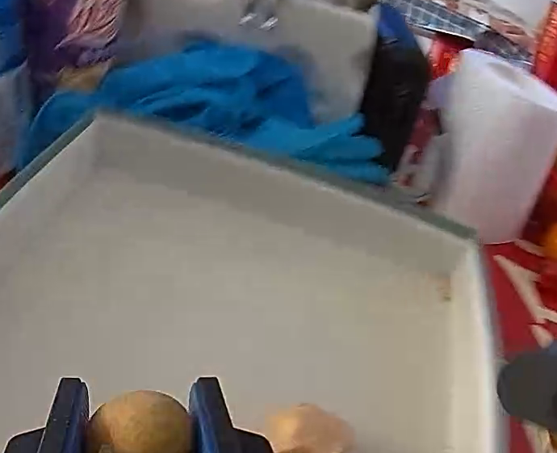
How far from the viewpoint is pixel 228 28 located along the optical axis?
0.906 feet

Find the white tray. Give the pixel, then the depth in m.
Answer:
(229, 235), 0.239 m

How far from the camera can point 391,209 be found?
0.245 metres

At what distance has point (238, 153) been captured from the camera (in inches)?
9.63

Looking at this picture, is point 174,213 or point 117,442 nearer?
point 117,442

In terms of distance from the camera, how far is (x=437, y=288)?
0.825ft

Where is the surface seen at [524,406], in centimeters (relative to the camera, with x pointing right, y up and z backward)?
(7.0, -4.5, -11.7)

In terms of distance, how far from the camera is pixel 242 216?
0.252 meters

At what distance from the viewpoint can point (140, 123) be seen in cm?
24.4

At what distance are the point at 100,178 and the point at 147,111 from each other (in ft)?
0.148

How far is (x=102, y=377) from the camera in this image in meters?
0.161

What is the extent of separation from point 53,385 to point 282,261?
0.395ft

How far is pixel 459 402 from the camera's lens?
190 millimetres

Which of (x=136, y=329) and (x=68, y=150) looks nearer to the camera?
(x=136, y=329)

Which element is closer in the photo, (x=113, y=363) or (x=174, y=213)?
(x=113, y=363)

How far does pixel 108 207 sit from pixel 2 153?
0.063 metres

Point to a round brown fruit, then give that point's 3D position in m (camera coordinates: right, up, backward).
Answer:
(140, 442), at (-0.027, -0.044, -0.091)

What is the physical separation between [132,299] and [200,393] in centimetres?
9.7

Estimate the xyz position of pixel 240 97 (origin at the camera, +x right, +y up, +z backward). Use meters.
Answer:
(-0.019, 0.072, -0.271)
